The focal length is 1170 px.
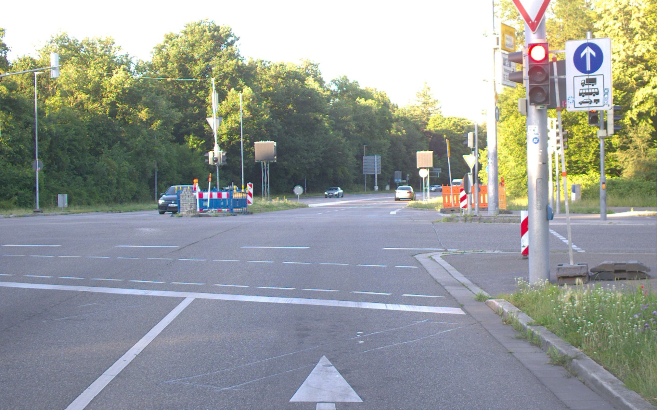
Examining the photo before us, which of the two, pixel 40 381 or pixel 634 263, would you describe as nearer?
pixel 40 381

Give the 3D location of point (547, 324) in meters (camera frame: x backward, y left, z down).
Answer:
(-11.14, -2.10, 1.17)

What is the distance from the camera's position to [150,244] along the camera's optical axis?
83.8 ft

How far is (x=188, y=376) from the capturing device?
8.81 metres

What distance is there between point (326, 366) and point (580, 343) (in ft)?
7.29

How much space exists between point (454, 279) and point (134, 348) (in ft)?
24.4

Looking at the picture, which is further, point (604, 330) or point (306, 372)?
point (604, 330)

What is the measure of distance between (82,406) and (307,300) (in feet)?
21.6

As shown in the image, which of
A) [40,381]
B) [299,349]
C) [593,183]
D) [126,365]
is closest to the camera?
[40,381]

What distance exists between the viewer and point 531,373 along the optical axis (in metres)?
9.07

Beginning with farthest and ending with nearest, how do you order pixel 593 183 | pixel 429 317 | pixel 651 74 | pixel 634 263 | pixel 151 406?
pixel 651 74
pixel 593 183
pixel 634 263
pixel 429 317
pixel 151 406

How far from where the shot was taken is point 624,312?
11055mm

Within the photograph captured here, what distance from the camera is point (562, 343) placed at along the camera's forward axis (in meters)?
10.2

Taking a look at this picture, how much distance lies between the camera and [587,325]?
33.4 ft

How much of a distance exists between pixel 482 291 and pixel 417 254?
6153 millimetres

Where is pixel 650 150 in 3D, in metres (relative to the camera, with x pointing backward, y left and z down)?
(-65.64, -18.15, -2.82)

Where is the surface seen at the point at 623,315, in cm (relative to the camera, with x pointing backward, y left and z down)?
(-1103, -280, 108)

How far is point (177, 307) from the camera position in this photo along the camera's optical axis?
535 inches

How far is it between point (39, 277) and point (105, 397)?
384 inches

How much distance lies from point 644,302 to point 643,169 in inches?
2147

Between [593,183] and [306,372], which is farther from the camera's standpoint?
[593,183]

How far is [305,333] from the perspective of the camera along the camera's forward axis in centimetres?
1127

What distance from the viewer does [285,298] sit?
567 inches
